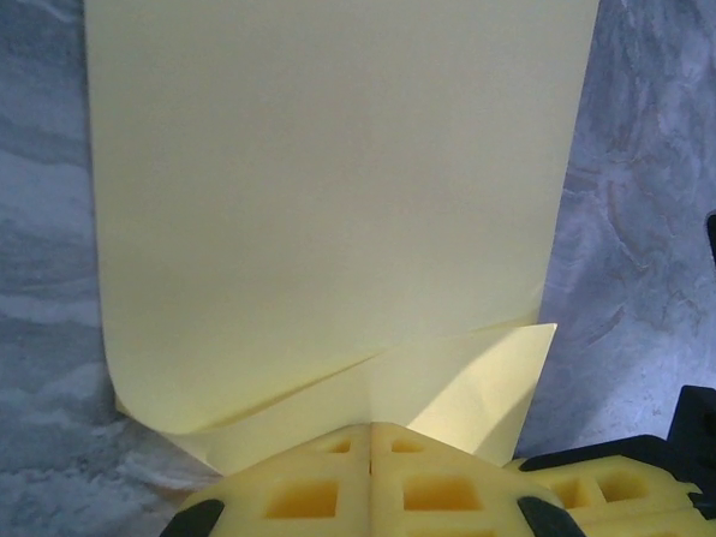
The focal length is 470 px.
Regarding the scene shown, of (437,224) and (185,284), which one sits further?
(437,224)

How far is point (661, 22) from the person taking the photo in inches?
5.25

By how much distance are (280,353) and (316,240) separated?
1.9 centimetres

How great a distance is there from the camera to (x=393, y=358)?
0.09m

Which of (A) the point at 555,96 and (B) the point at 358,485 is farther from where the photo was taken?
(A) the point at 555,96

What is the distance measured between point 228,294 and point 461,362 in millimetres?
60

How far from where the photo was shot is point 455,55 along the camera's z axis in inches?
3.40

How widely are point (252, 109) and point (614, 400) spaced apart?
0.568 ft

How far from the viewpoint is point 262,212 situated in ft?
0.23

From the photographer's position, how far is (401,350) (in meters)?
0.09

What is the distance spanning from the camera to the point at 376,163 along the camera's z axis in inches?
3.17

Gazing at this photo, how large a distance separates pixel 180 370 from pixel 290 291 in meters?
0.02

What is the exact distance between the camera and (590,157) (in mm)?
125

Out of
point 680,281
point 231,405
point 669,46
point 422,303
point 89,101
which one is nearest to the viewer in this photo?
point 89,101

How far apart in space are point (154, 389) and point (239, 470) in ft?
0.07

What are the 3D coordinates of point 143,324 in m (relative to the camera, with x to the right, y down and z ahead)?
(-0.028, 0.007, 0.062)

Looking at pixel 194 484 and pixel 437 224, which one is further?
pixel 437 224

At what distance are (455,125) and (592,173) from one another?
58 mm

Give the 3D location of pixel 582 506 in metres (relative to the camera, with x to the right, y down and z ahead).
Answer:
(0.054, 0.057, 0.112)

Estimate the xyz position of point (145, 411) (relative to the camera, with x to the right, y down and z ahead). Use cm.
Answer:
(-2.9, 2.0, 6.5)

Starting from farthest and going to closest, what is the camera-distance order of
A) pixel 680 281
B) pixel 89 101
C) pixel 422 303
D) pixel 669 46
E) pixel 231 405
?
pixel 680 281, pixel 669 46, pixel 422 303, pixel 231 405, pixel 89 101

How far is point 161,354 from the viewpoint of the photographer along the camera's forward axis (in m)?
0.06

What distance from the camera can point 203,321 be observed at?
0.07 m
